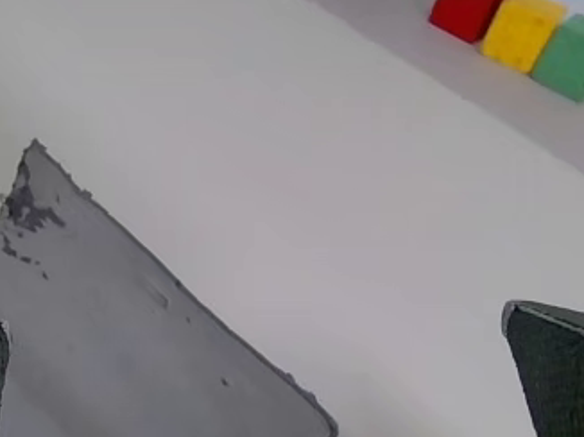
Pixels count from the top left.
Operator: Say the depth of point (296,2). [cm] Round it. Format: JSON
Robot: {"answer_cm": 53}
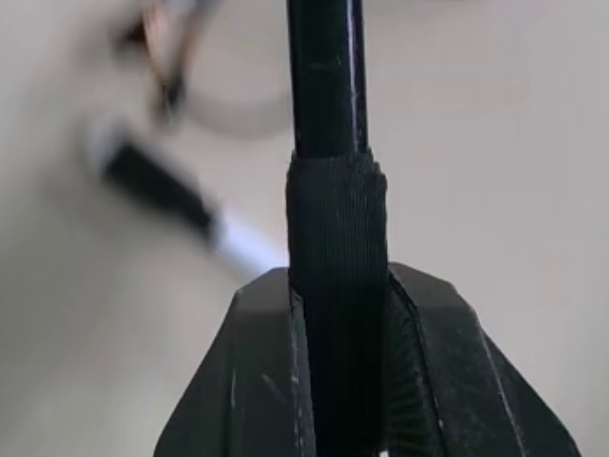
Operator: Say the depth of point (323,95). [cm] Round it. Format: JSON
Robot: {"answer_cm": 9}
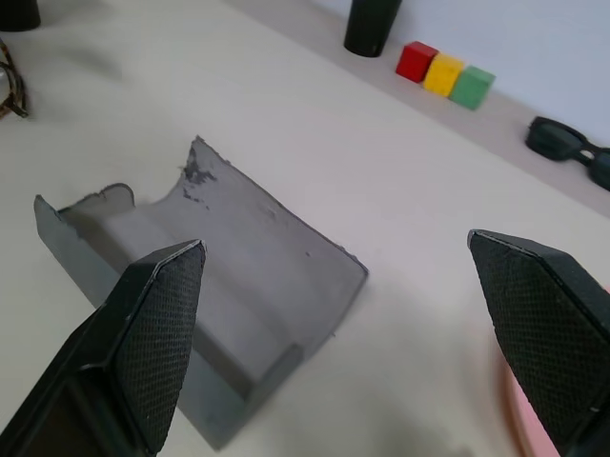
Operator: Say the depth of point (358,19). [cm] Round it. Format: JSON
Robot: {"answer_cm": 54}
